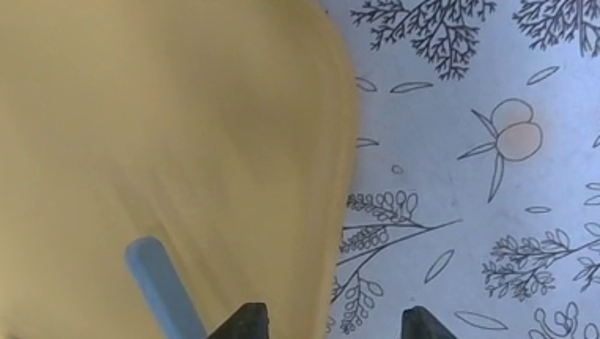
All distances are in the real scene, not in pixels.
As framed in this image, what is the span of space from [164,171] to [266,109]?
0.03 metres

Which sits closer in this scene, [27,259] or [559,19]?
[559,19]

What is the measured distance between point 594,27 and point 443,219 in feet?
0.18

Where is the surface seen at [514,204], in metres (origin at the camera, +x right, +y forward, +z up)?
(0.053, 0.166, -0.009)

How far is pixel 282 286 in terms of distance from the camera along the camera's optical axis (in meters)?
0.18

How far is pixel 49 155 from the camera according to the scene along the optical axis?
0.18 metres

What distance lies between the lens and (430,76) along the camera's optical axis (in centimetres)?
16.4

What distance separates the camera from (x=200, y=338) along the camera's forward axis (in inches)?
6.78

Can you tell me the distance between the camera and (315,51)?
0.540ft

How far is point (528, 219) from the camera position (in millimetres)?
166

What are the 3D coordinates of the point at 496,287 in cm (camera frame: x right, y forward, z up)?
(5.1, 17.0, -3.0)

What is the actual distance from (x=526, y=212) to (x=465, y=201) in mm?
15

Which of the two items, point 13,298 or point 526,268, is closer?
point 526,268

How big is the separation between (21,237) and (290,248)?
0.07m

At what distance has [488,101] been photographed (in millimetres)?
162

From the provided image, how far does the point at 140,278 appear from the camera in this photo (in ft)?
0.56

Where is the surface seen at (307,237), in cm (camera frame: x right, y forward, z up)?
(0.2, 17.4, -1.8)

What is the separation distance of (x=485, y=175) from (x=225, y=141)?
0.07m

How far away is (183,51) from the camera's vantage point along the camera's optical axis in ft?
0.56

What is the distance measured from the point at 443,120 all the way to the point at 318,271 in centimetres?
5.0
